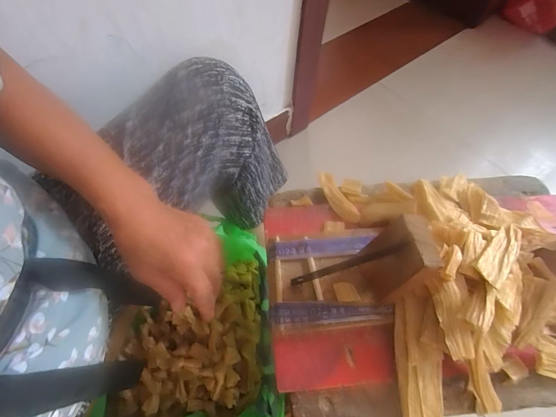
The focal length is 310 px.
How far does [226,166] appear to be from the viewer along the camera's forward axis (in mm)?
428

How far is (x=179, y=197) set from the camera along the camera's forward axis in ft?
1.304

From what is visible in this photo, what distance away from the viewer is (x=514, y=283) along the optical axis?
248mm

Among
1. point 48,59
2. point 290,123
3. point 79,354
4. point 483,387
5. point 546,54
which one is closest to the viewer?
point 483,387

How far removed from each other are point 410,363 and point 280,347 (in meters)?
0.104

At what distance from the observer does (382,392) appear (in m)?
0.257

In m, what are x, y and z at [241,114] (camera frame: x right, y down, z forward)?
(-0.047, -0.122, 0.403)

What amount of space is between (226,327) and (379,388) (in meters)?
0.295

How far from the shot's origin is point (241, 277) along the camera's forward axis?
571 mm

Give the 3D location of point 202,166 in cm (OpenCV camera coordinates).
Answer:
(-9.9, -5.4, 40.2)

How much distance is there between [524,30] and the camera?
4.259 feet

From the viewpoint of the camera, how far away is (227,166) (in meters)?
0.428

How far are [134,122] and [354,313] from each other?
0.316m

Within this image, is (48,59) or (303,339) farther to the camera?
(48,59)

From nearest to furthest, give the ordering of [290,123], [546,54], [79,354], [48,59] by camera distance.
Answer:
[79,354] < [48,59] < [290,123] < [546,54]

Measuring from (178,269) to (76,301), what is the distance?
9.5cm

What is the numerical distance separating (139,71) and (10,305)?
0.398 meters

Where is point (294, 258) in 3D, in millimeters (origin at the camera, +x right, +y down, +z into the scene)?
(15, 45, 277)

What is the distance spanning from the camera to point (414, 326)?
24.9 centimetres

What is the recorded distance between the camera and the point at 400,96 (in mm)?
1084

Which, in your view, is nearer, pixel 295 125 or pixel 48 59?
pixel 48 59
